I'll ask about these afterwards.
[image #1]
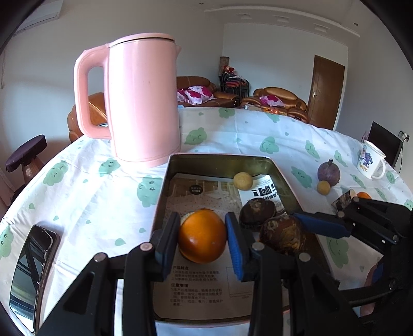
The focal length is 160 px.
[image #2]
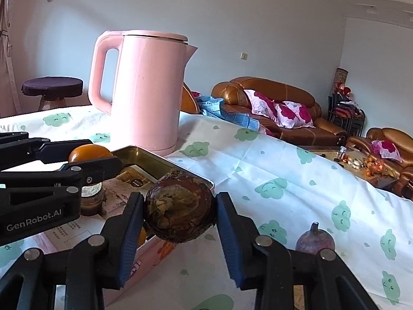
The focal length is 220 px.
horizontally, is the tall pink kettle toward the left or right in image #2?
left
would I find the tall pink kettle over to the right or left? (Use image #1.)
left
